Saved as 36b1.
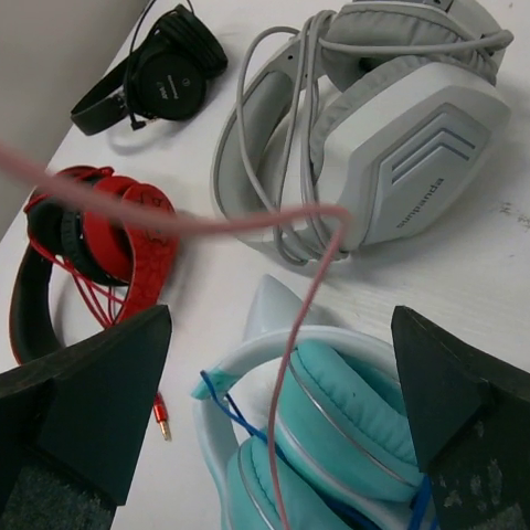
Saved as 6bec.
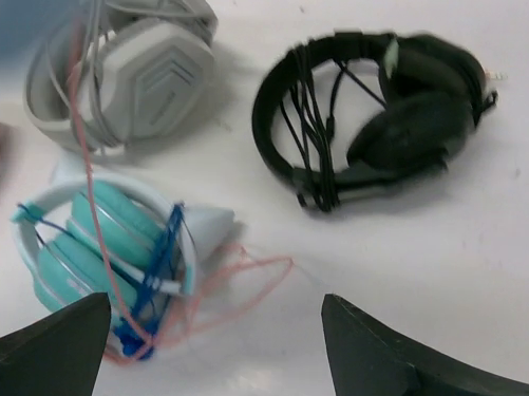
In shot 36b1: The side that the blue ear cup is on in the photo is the right.
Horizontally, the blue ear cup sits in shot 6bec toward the left.
